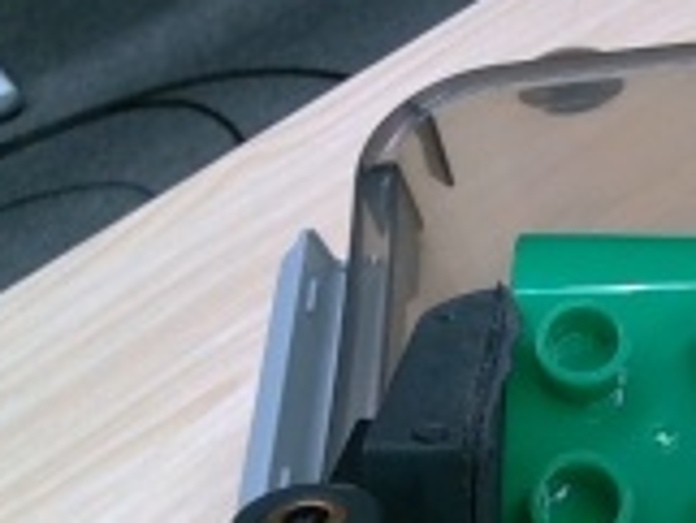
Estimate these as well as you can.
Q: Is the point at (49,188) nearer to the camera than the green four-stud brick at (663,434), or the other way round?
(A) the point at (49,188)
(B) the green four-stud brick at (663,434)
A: B
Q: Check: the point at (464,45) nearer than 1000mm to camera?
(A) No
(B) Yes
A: B
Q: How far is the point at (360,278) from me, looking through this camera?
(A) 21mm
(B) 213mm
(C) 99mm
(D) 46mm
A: B
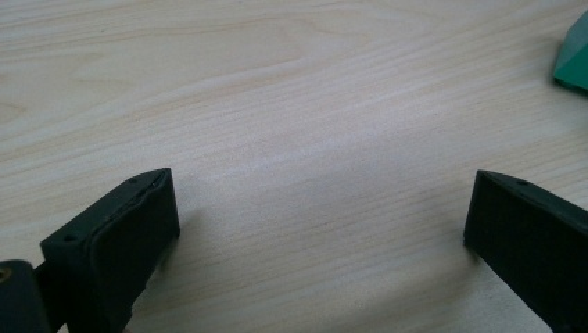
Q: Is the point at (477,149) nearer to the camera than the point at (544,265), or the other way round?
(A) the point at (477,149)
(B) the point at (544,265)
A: B
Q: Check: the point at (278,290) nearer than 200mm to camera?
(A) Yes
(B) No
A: A
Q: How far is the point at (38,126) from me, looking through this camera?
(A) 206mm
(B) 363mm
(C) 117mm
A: C
